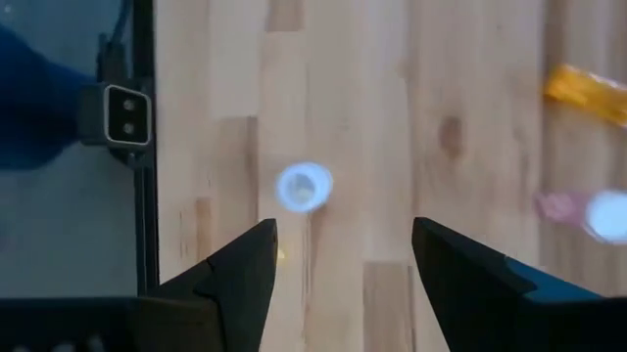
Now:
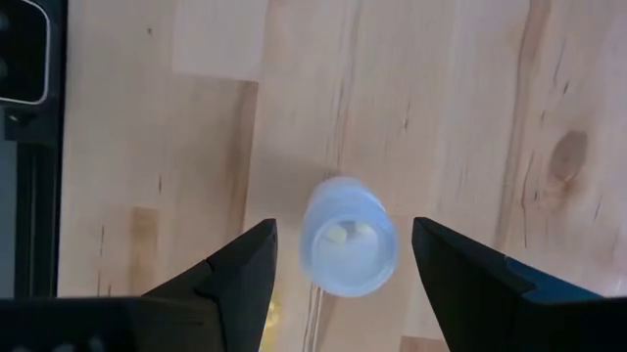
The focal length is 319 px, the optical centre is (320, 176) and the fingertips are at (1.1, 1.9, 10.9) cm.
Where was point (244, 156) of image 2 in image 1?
[254, 160]
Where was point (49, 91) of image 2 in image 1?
[149, 136]
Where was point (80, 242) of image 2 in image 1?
[169, 221]
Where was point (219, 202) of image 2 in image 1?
[243, 189]
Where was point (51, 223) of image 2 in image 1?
[153, 211]
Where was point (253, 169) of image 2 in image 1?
[260, 167]
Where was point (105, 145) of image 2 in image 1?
[178, 163]
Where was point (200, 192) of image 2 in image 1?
[232, 184]
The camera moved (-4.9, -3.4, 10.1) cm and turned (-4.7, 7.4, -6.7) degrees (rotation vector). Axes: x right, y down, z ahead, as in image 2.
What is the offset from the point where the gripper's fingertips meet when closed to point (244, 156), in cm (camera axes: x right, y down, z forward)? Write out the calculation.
In image 1: (254, 160)
Lens distortion: small
With the camera's turn undone = (254, 160) rotated by (4.7, -7.4, 6.7) degrees = (213, 122)
Shift in y = 122 - 156 = -34 px
Pixels from centre = 122 - 176 = -54 px
Depth = (focal length × move down - pixels from centre × move ahead) / shift = (319 × (-3.4) - (-54) × 10.1) / (-34) = (-1084.6 - (-545.4)) / (-34) = -539.2 / (-34) = 15.9 cm
Right of the camera = (x - centre x) × depth / focal length = (244 - 320) × 15.9 / 319 = -3.8 cm
Down from the camera = (y - centre y) × depth / focal length = (156 - 176) × 15.9 / 319 = -1.0 cm
From the fingertips = (right, down, depth) - fingertips = (-3.8, -1.0, 15.9) - (1.1, 1.9, 10.9) = (-4.9, -2.9, 5.0) cm
Would closing now pinch that exact spot? no
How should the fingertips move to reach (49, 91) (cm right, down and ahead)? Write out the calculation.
In image 1: (149, 136)
Lens distortion: small
With the camera's turn undone = (149, 136) rotated by (4.7, -7.4, 6.7) degrees = (96, 80)
Shift in x = 96 - 49 = 47 px
Pixels from centre = 96 - 320 = -224 px
Depth = (focal length × move right - pixels from centre × move ahead) / shift = (319 × (-4.9) - (-224) × 10.1) / 47 = (-1563.1 - (-2262.4)) / 47 = 699.3 / 47 = 14.9 cm
Right of the camera ≈ -12.9 cm
Down from the camera ≈ -4.1 cm
From the fingertips = (right, down, depth) - fingertips = (-12.9, -4.1, 14.9) - (1.1, 1.9, 10.9) = (-14.0, -6.0, 4.0) cm
Would closing now pinch that exact spot? no
